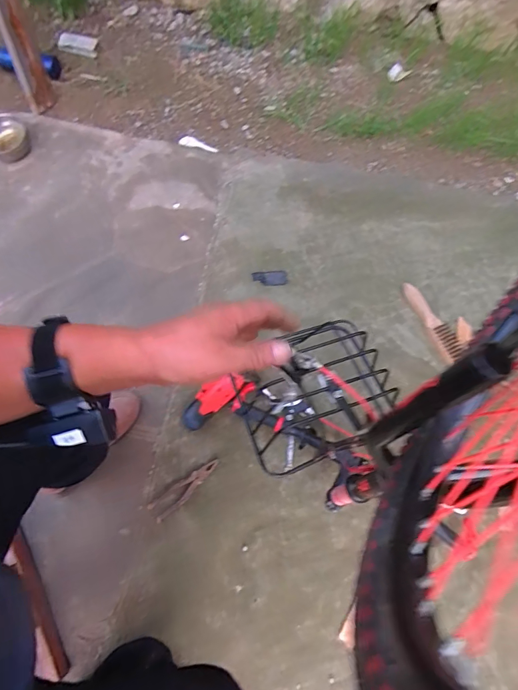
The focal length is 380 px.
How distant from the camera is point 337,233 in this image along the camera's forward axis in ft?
3.322

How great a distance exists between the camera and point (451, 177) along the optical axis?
1.086 metres

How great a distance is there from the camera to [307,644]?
0.709 meters

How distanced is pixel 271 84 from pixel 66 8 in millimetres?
877

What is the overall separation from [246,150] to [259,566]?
1.075 meters

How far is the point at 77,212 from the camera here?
1.008 meters

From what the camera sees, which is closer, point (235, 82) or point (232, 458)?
point (232, 458)

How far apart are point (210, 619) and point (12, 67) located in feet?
5.666

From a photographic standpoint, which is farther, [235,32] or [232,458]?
[235,32]

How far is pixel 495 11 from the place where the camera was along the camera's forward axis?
3.640 ft

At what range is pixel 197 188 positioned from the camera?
1.046 meters

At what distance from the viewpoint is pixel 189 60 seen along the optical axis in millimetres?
1202

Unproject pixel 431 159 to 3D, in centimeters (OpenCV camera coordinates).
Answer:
(48.6, -52.5, 109.7)

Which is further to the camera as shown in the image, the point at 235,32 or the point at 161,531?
the point at 235,32

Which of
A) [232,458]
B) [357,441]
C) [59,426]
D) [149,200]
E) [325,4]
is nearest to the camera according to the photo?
[59,426]

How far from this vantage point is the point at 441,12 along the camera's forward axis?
1132mm

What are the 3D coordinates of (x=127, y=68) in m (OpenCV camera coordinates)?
(-0.416, -0.871, 1.171)

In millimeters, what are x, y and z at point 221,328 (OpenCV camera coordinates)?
(-32, -14, 319)

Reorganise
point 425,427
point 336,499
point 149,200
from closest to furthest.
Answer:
point 425,427 < point 336,499 < point 149,200

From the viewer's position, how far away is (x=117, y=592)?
71.4 cm

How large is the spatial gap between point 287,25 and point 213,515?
1450 millimetres

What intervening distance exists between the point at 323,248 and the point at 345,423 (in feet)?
1.485

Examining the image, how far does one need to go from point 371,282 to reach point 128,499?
2.517 ft
